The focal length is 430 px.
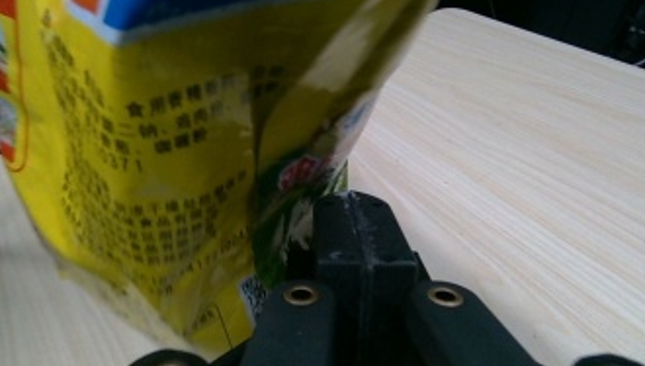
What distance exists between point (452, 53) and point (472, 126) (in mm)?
150

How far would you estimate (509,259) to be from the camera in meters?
0.266

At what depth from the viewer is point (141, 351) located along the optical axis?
221mm

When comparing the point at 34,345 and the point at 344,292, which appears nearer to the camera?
the point at 344,292

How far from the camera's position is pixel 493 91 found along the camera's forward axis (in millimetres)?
427

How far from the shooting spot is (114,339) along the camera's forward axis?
226 millimetres

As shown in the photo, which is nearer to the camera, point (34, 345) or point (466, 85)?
point (34, 345)

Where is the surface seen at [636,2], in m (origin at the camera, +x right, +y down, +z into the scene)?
(0.947, -0.544, 1.333)

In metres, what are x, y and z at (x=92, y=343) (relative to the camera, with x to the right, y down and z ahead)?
(-0.126, 0.088, 0.224)

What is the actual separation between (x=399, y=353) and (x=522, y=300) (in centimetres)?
19.6

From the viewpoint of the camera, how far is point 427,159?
34.4cm

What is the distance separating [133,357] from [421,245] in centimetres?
18.1

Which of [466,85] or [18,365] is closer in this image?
[18,365]

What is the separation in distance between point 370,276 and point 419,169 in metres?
0.269

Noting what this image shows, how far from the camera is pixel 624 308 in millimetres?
240

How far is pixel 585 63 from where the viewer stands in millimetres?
467

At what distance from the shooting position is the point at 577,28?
1226 mm
